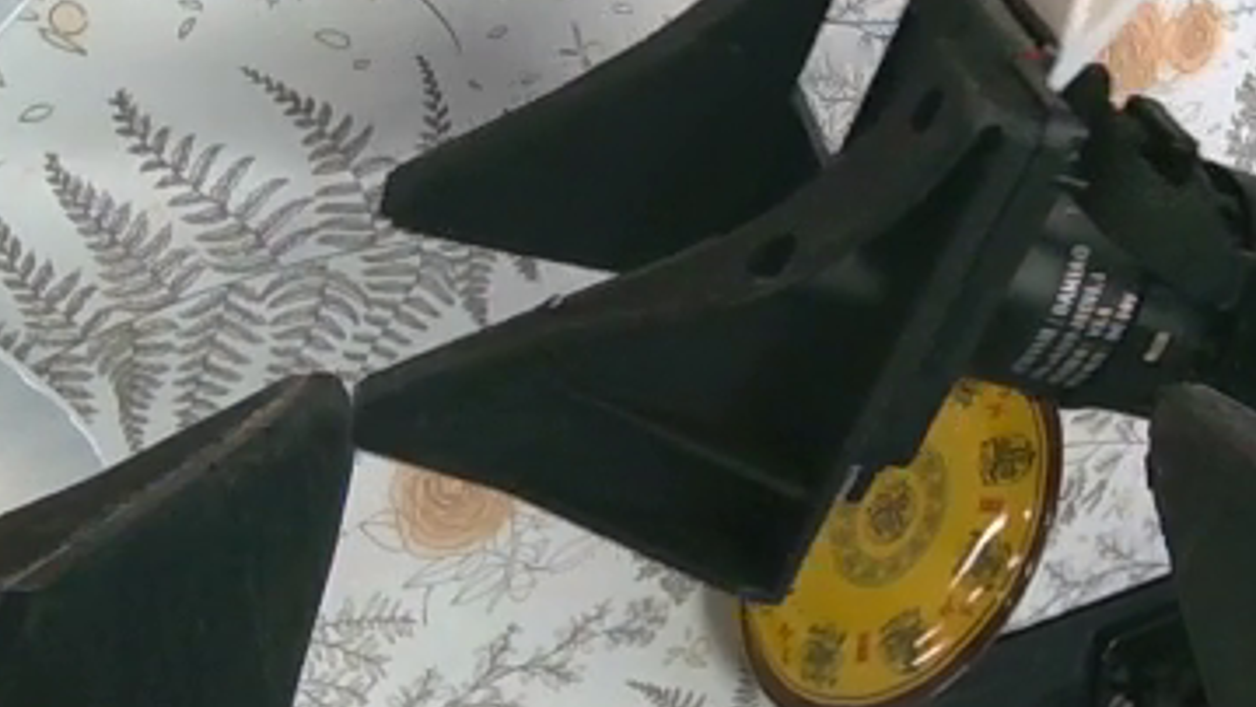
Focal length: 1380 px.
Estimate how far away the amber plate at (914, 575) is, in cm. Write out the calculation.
Physical size ≈ 14.4 cm
Edge pixels: (782, 706), (1059, 428)
Size in pixels = √((1059 - 782)² + (706 - 428)²) = 392 px
Depth = focal length × physical size / size in pixels = 1380 × 14.4 / 392 = 50.7 cm
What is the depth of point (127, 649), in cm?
9.8
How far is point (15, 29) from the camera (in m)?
0.287
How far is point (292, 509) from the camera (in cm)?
13.1
